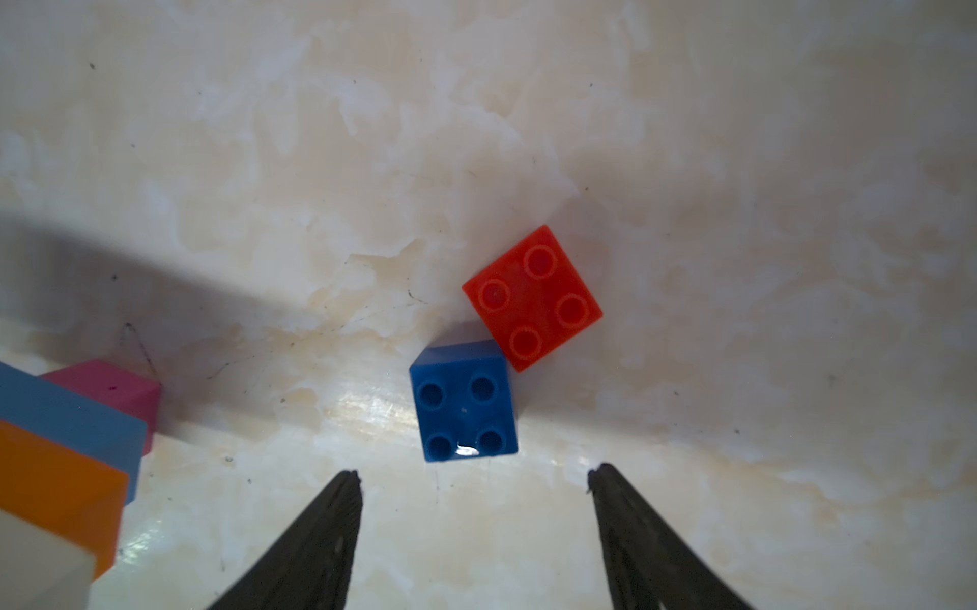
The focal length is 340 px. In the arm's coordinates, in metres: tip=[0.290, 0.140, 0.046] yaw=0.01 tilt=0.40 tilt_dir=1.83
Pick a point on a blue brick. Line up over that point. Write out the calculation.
Blue brick: at (459, 375)
Going straight down, the gripper lands at: (485, 457)
Offset right in the picture: about -0.008 m
Offset up in the picture: about 0.025 m
Picture right, in the arm's axes = (cos(yaw), sin(yaw)) = (cos(0.01), sin(0.01)) = (1.000, 0.010)
Picture up, in the arm's axes = (-sin(yaw), cos(yaw)) = (-0.010, 1.000)
Move = offset right * picture right + offset up * picture up = -0.008 * (1.000, 0.010) + 0.025 * (-0.010, 1.000) = (-0.008, 0.025) m
Target = tip + move = (0.290, 0.140) + (-0.008, 0.025) = (0.282, 0.165) m
Length of the move = sqrt((-0.008)^2 + 0.025^2) = 0.026 m
Lined up to begin with (within 0.02 m)? 0.026 >= 0.02, so no
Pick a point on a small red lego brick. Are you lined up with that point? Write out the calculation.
Small red lego brick: at (530, 297)
Going straight down, the gripper lands at: (485, 457)
Offset right in the picture: about 0.014 m
Offset up in the picture: about 0.049 m
Picture right, in the arm's axes = (cos(yaw), sin(yaw)) = (cos(0.01), sin(0.01)) = (1.000, 0.010)
Picture up, in the arm's axes = (-sin(yaw), cos(yaw)) = (-0.010, 1.000)
Move = offset right * picture right + offset up * picture up = 0.014 * (1.000, 0.010) + 0.049 * (-0.010, 1.000) = (0.014, 0.049) m
Target = tip + move = (0.290, 0.140) + (0.014, 0.049) = (0.304, 0.189) m
Length of the move = sqrt(0.014^2 + 0.049^2) = 0.051 m
Lined up (within 0.02 m)? 0.051 >= 0.02, so no
